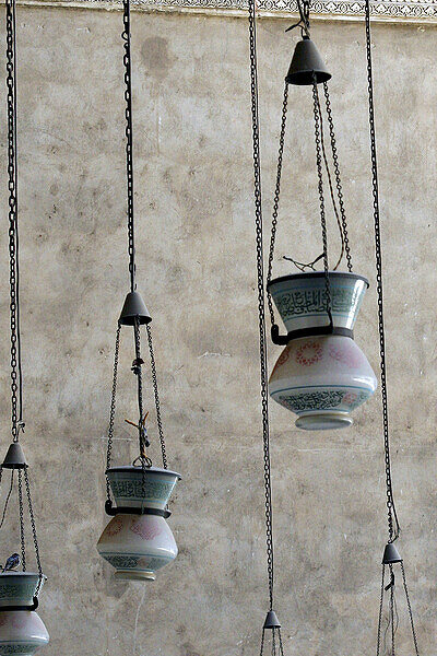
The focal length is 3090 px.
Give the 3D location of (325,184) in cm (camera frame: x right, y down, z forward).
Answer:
(45, -61, 1301)

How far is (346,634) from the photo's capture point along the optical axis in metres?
12.3

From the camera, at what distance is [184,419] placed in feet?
41.1

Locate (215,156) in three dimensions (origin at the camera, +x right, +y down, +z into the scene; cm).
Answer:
(-1, -72, 1302)

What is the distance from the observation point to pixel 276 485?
41.0ft

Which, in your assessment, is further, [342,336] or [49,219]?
[49,219]

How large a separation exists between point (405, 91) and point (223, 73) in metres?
0.82

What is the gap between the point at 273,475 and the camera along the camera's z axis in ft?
41.0

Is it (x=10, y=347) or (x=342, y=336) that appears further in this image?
(x=10, y=347)

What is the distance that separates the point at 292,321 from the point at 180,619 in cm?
635

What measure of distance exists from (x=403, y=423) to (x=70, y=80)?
6.59 feet

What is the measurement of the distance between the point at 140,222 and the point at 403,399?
1317 millimetres

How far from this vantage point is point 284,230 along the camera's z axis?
12.9 m

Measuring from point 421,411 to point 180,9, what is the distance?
6.66ft

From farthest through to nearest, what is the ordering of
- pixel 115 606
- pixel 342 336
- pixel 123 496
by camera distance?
1. pixel 115 606
2. pixel 123 496
3. pixel 342 336

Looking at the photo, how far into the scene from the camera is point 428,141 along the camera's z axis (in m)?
13.3

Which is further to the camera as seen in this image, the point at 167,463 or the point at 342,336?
the point at 167,463

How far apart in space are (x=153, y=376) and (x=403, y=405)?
50.5 inches

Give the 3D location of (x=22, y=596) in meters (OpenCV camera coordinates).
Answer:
(-0.57, 0.77, 8.94)

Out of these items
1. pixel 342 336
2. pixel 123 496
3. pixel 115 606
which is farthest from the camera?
pixel 115 606

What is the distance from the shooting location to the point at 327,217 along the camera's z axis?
42.5 feet

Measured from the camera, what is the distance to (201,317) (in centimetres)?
1273

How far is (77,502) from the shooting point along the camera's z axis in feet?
40.0
